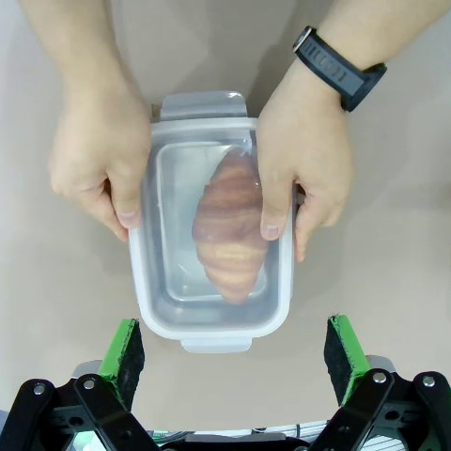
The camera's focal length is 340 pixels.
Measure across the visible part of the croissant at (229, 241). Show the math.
Actual span ~ 13.3 cm
Endpoints: (220, 161), (237, 304)
Span in the image = sqrt((237 - 220)**2 + (304 - 161)**2) = 144 px
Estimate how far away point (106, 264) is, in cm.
34.9
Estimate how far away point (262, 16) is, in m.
0.28
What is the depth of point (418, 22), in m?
0.15
